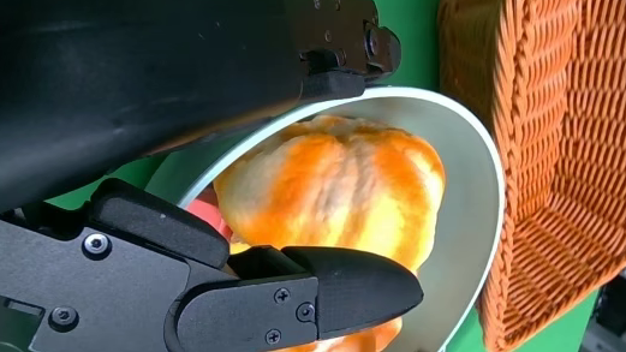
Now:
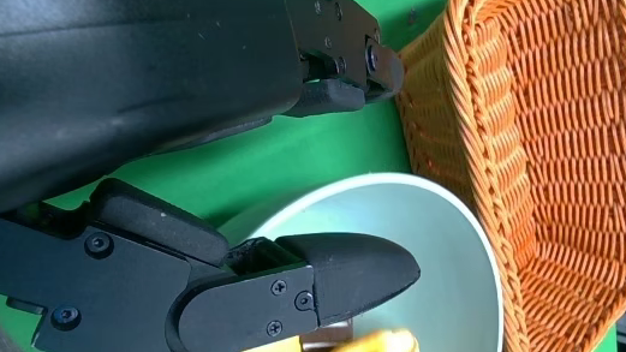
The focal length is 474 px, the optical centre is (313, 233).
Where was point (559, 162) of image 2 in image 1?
[599, 120]
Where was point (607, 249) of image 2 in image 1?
[617, 215]
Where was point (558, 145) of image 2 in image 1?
[604, 103]
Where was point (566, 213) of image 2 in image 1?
[589, 172]
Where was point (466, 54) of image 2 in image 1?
[522, 29]
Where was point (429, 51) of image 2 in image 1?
[485, 2]
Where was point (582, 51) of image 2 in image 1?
out of view
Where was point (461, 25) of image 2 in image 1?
out of view
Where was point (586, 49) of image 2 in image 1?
out of view
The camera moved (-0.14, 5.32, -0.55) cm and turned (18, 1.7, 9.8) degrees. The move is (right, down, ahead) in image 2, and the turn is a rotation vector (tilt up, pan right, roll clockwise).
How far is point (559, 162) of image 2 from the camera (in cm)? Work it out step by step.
Match in image 1: (599, 120)
Lens distortion: small
With the camera's turn undone = (599, 120) rotated by (-18, -1.7, -9.8) degrees = (560, 228)
Disparity in y = 228 - 162 = 66 px
Pixels from centre = 228 - 233 = -5 px
Depth = (focal length * move down - pixels from centre * move ahead) / disparity = (474 * 5.32 - (-5) * (-0.55)) / 66 = (2521.68 - 2.75) / 66 = 2518.93 / 66 = 38.2 cm
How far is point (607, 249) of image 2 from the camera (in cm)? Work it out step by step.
Match in image 1: (617, 215)
Lens distortion: small
With the camera's turn undone = (617, 215) rotated by (-18, -1.7, -9.8) degrees = (609, 314)
Disparity in y = 314 - 249 = 65 px
Pixels from centre = 314 - 233 = 81 px
Depth = (focal length * move down - pixels from centre * move ahead) / disparity = (474 * 5.32 - 81 * (-0.55)) / 65 = (2521.68 - (-44.55)) / 65 = 2566.23 / 65 = 39.5 cm
